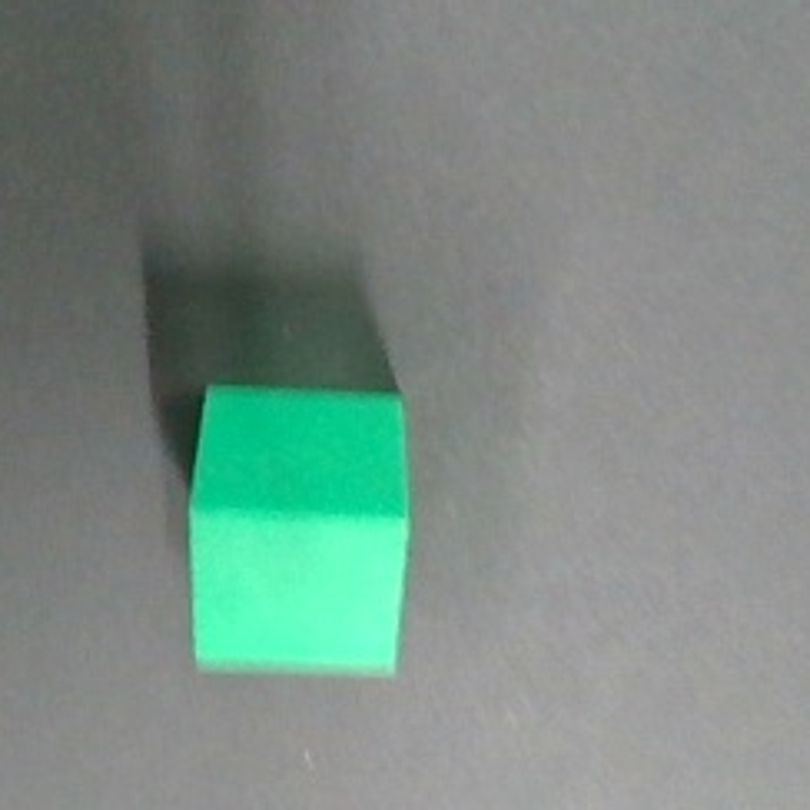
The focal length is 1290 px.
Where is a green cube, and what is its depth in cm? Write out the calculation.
Location: (297, 483)
Edge pixels: (298, 390), (298, 672)
Apparent span = 672 − 390 = 282 px
Real span ≈ 4.8 cm
Distance = focal length × real span / apparent span = 1290 × 4.8 / 282 = 22.0 cm
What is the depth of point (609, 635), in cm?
26.7
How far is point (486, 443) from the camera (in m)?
0.23
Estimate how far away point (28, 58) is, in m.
0.19
